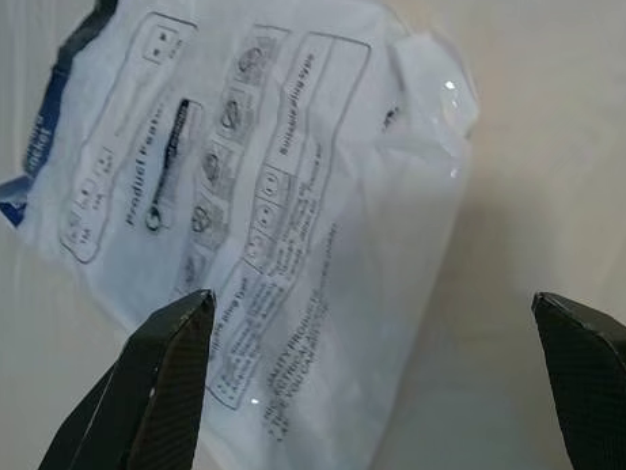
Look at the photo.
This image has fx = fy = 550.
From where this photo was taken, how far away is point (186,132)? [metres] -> 0.221 m.
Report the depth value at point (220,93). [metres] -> 0.211 m.
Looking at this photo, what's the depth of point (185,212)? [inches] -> 8.3 in.
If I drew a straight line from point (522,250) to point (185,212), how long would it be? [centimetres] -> 13.0 cm.
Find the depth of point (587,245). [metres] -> 0.118 m.
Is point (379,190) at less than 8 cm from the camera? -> No.
